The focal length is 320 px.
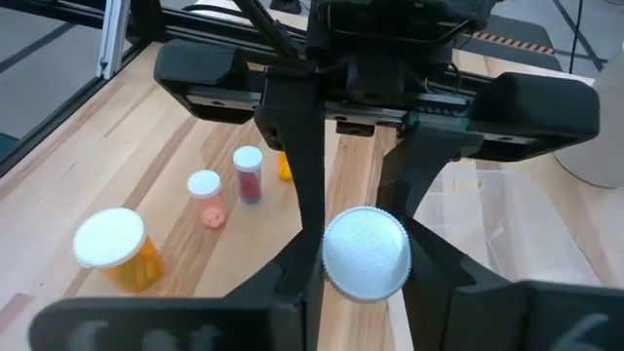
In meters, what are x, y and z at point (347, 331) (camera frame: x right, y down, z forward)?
(0.028, 0.128, 0.261)

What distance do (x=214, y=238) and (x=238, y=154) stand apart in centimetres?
8.3

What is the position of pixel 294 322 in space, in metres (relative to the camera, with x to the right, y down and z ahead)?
(-0.003, 0.028, 0.060)

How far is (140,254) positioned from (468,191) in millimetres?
342

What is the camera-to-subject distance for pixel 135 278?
244 mm

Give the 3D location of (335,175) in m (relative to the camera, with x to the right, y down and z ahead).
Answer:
(0.026, -0.003, 0.365)

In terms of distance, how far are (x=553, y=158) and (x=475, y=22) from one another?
1.399ft

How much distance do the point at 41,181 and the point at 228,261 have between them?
212mm

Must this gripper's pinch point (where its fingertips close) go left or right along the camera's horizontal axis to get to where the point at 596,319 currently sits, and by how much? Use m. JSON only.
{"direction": "right", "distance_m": 0.021}

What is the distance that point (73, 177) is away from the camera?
0.322m

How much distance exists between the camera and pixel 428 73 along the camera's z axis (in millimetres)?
142

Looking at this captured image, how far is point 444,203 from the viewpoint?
35.5cm

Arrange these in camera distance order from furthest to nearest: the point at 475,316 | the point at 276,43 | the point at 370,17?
the point at 276,43
the point at 370,17
the point at 475,316

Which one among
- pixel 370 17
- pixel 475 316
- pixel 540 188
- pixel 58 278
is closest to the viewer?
pixel 475 316

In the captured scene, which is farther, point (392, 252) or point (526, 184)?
point (526, 184)

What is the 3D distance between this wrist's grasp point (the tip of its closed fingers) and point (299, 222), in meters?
0.215

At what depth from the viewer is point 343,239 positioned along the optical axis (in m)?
0.088

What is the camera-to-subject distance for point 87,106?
38.8cm

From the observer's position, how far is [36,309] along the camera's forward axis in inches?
9.63

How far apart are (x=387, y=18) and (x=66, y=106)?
42.7 cm

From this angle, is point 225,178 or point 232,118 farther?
point 225,178

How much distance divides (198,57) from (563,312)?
13.8cm

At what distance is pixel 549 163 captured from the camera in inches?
16.48

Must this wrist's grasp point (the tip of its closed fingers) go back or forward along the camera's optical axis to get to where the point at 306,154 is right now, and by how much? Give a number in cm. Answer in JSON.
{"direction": "forward", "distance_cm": 2.8}

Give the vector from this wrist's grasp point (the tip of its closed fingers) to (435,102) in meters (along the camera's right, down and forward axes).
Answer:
(0.044, -0.052, 0.032)

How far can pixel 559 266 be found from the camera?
32.1 centimetres

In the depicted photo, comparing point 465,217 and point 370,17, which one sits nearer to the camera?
point 370,17
